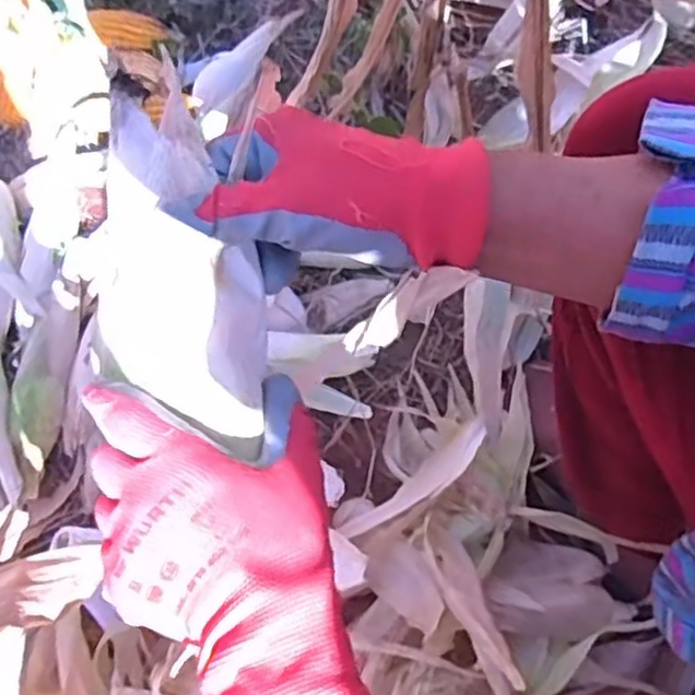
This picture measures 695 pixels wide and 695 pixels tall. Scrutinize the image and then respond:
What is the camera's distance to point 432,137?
81.7cm

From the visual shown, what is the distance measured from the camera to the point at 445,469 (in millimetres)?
664

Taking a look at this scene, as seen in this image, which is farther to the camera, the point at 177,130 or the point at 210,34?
the point at 210,34

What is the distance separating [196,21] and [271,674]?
90.5cm

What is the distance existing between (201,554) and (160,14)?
34.43 inches

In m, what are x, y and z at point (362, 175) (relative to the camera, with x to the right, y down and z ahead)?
(0.006, -0.072, 0.304)

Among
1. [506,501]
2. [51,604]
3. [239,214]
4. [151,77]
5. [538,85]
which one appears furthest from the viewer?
[151,77]

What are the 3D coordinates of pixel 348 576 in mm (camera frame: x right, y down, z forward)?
(0, 193, 624)

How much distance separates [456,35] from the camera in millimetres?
905

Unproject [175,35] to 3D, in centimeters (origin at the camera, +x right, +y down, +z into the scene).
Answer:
(-23.1, -41.8, 96.1)

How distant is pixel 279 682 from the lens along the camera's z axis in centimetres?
26.3

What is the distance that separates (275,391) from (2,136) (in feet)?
2.695

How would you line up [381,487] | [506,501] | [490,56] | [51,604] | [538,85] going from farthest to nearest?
[490,56]
[381,487]
[506,501]
[538,85]
[51,604]

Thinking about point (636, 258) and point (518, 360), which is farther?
point (518, 360)

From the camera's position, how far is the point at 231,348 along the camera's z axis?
0.324 metres

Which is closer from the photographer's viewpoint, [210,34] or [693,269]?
[693,269]

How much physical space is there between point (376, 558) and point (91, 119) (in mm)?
667

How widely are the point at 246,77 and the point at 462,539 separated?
544 millimetres

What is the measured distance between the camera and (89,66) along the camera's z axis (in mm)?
971

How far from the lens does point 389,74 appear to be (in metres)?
0.879

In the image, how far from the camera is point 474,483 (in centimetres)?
66.1

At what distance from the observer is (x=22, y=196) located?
34.42 inches

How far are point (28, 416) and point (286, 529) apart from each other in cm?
53.0
